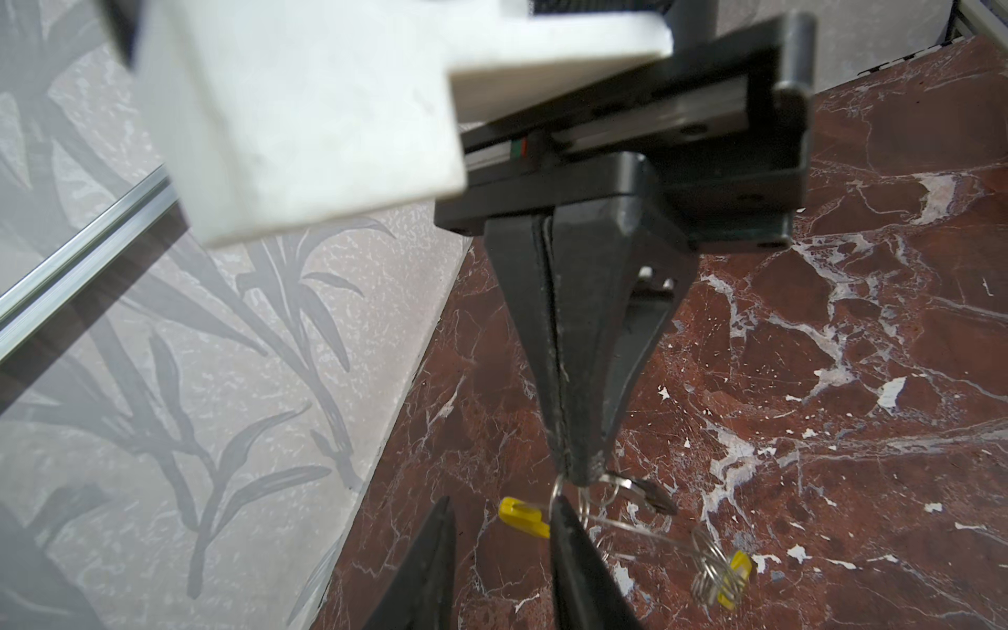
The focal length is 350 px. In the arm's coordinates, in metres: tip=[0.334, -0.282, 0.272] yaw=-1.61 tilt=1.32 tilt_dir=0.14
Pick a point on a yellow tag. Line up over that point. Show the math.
Yellow tag: pixel (733, 571)
Where the gripper would land: (707, 627)
Offset right in the image ≈ 0.030 m
Offset up in the image ≈ 0.026 m
Image right, in the arm's axes = (cos(yaw), sin(yaw)) = (cos(-1.61), sin(-1.61)) = (-0.039, -0.999)
Image up, in the arm's axes = (-sin(yaw), cos(yaw)) = (0.999, -0.039)
Move = offset right × image right + offset up × image up = 0.030 × (-0.039, -0.999) + 0.026 × (0.999, -0.039) = (0.025, -0.031) m
New position = tip + move = (0.334, -0.282) + (0.025, -0.031) = (0.359, -0.313) m
Length of the move = √(0.025² + (-0.031)²) = 0.040 m
Lined up already (within 0.02 m)? 0.040 ≥ 0.02, so no
